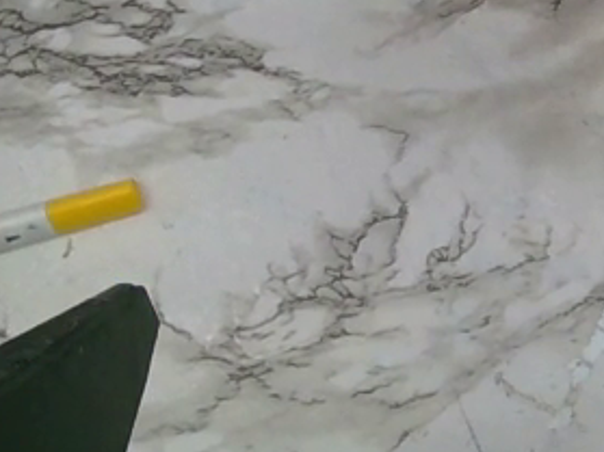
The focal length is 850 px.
What depth would a depth sensor at the camera report for the marker @ (7, 226)? Give it in centimetres. Just the number.

31.2

what is distance of pixel (245, 78) to the camera
Give it in centimetres. Just the number.

32.7

Depth to pixel (353, 344), please. Give it in centimetres. Just the number.

30.7

Pixel (503, 318) from the marker @ (7, 226), distance? Give it in centimetres. Just the number.

17.7

How much distance separates the camera from pixel (74, 111)? Give it in centimetres. Just the number.

32.7

Give me the depth of pixel (174, 63). Give it in centimetres. Just the number.

32.9

i need the depth for pixel (503, 318)
Give it in centimetres. Just the number.

30.6

